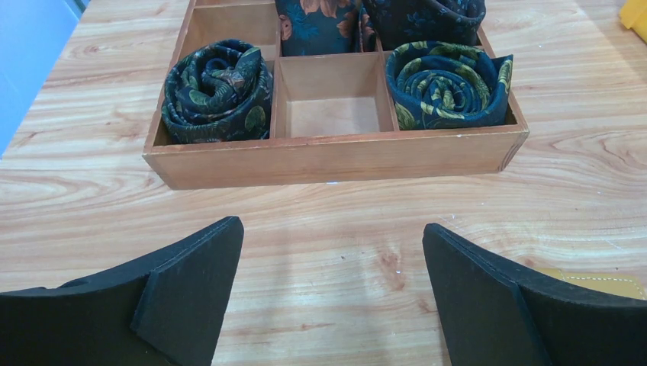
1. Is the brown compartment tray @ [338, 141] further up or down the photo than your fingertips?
Up.
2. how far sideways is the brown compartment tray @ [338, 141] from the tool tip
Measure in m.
Right by 0.005 m.
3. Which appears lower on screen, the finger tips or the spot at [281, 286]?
The spot at [281, 286].
